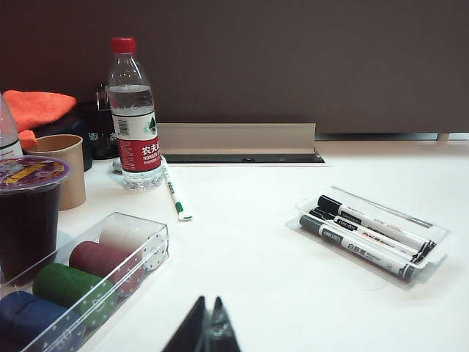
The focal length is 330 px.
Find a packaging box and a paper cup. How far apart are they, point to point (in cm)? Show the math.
Packaging box: pixel (438, 235), depth: about 38.1 cm
Paper cup: pixel (64, 167), depth: about 33.8 cm
Offset across the image: about 41.0 cm
Depth offset = 38.1 - 33.8 = 4.3 cm
Total distance = sqrt(offset across the image^2 + depth offset^2) = sqrt(41.0^2 + 4.3^2) = 41.2 cm
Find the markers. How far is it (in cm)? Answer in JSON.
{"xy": [366, 235], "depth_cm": 39.7}
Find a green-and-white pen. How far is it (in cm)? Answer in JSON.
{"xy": [174, 196], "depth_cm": 50.7}
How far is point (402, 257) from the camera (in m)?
0.354
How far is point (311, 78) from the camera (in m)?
0.694
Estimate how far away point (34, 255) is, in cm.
33.5
